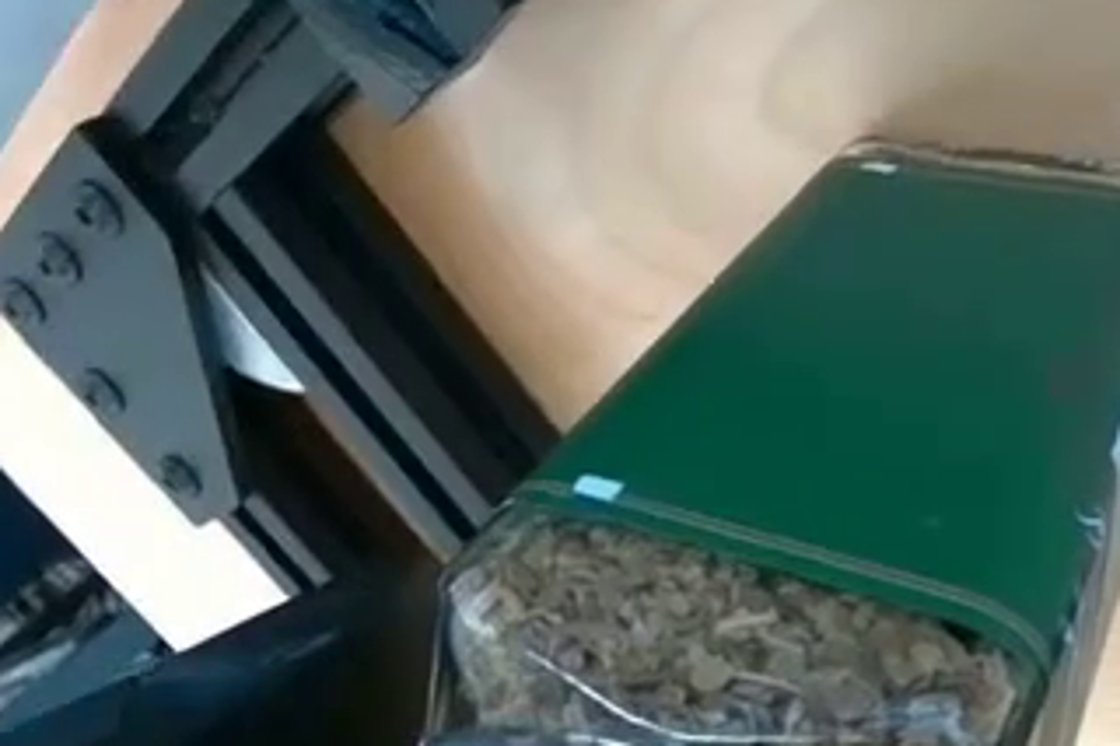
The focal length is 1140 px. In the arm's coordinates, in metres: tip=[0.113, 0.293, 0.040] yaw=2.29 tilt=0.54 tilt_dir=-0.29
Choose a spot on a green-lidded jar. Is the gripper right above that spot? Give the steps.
Green-lidded jar: at (789, 583)
Going straight down, the gripper lands at: (987, 356)
Offset right in the image ≈ 0.005 m, after correcting for the viewing angle (in raw pixels, the point is left of the landing spot)
Offset up in the image ≈ 0.024 m, after correcting for the viewing angle (in raw pixels, the point is below the landing spot)
Image right, in the arm's axes = (cos(yaw), sin(yaw)) = (cos(2.29), sin(2.29)) = (-0.659, 0.752)
Image up, in the arm's axes = (-sin(yaw), cos(yaw)) = (-0.752, -0.659)
Move = offset right · image right + offset up · image up = 0.005 · (-0.659, 0.752) + 0.024 · (-0.752, -0.659) = (-0.021, -0.012) m
Goal = tip + move = (0.113, 0.293) + (-0.021, -0.012) = (0.092, 0.281) m
Distance to move = √((-0.021)² + (-0.012)²) = 0.024 m
Lined up (within 0.02 m)? 0.024 ≥ 0.02, so no
